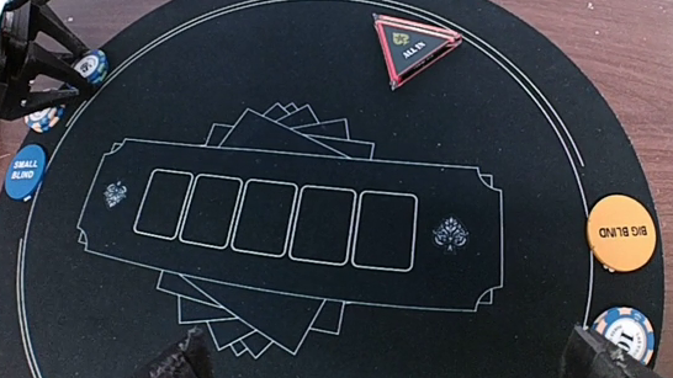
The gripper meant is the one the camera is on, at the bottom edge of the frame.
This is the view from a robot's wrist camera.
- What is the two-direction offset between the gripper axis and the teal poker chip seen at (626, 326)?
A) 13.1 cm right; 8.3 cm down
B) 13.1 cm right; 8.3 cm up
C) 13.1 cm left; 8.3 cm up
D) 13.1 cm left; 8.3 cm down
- A
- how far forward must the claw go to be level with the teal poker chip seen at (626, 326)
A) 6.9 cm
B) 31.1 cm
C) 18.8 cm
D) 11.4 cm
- A
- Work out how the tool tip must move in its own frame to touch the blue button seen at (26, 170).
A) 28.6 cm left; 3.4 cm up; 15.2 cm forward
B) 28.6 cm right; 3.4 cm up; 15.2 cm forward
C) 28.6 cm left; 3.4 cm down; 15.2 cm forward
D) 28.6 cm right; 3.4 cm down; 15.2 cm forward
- C
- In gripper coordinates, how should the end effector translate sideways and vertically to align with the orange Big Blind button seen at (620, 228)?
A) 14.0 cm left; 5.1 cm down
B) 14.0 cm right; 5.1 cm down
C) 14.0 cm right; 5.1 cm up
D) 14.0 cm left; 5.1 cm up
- B
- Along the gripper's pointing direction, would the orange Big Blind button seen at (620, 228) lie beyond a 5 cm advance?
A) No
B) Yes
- B
